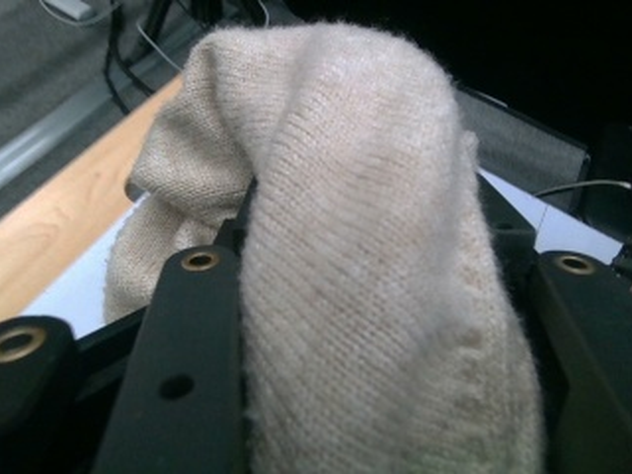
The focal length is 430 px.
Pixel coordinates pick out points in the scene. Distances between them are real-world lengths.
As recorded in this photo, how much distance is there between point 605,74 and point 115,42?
141.3 centimetres

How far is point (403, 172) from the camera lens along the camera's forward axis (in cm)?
7.1

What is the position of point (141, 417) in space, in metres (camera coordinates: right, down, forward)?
(-0.020, 0.021, 0.051)

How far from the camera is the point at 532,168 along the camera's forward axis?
4.607 feet

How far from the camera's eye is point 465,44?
3.302 ft

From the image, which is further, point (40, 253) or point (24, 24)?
point (24, 24)

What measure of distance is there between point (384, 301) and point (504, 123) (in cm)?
163.6

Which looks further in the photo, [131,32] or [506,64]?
[131,32]

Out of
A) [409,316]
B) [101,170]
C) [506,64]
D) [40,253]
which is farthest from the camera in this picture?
[506,64]

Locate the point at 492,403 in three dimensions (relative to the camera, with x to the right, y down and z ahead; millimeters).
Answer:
(26, 25, 62)

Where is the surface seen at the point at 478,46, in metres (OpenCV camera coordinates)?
(0.386, -0.451, 0.991)

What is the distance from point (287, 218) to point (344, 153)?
15 millimetres

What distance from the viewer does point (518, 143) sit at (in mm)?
1455

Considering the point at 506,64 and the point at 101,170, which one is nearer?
the point at 101,170

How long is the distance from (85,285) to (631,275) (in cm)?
48.4

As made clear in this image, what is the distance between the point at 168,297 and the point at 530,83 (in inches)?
44.46

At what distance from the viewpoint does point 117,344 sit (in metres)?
0.076

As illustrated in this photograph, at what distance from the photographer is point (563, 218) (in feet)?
1.668

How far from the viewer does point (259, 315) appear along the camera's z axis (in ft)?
0.225

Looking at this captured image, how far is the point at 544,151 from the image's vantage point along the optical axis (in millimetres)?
1455

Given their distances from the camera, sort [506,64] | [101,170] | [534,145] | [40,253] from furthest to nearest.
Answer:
[534,145] → [506,64] → [101,170] → [40,253]

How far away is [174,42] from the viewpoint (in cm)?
148.4
